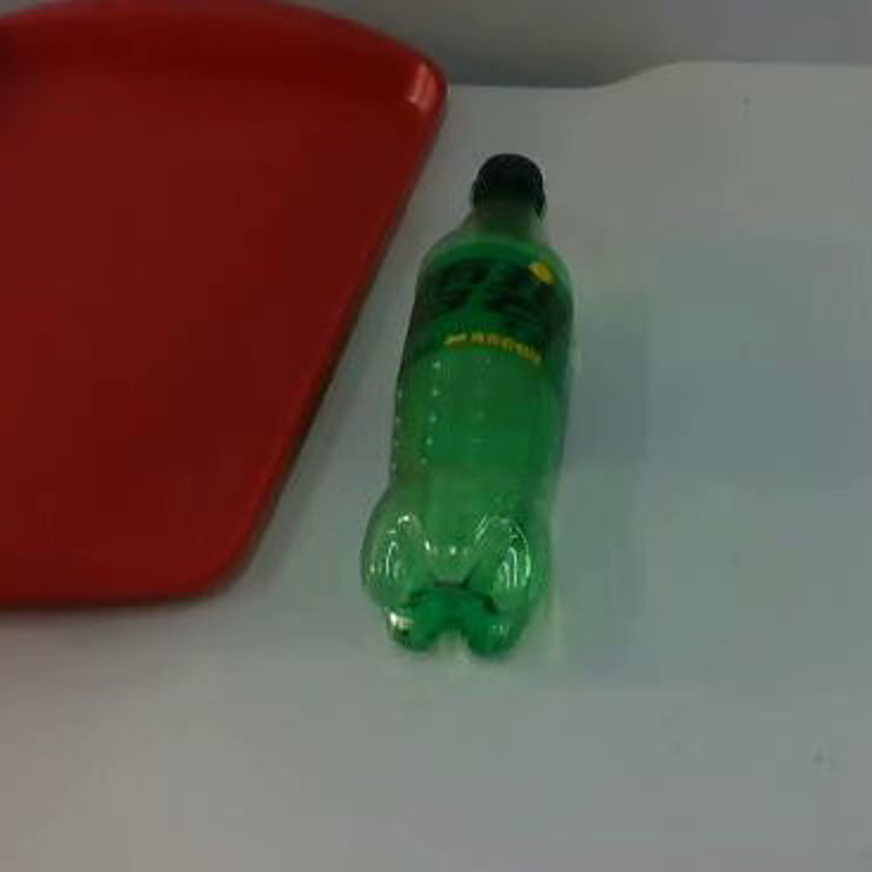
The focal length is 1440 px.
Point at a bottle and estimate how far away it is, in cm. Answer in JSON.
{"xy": [458, 536], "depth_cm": 46.2}
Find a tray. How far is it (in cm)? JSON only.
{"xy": [136, 195], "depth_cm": 65.6}
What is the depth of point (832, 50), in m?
0.713
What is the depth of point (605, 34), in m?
0.718
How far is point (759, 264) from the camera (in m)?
0.626
